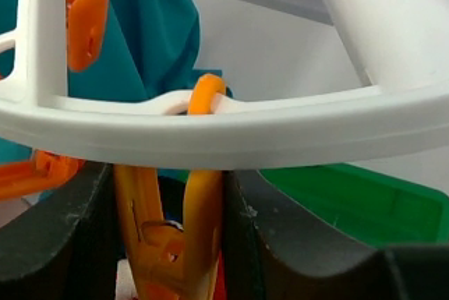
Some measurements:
[request] Please find the distance between the orange plastic clip at (x=174, y=274) and the gripper's fingertips. Round it. Spell it out.
[reply] Four centimetres.
